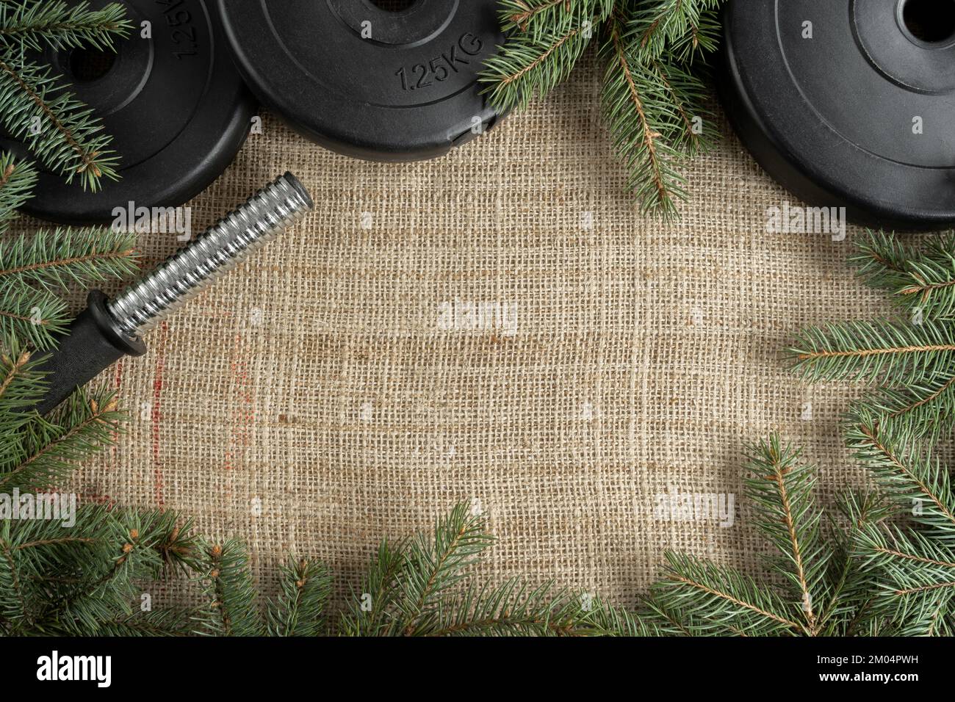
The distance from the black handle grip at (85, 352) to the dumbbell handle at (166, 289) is 5.6 centimetres.
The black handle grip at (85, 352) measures 3.0 centimetres across.
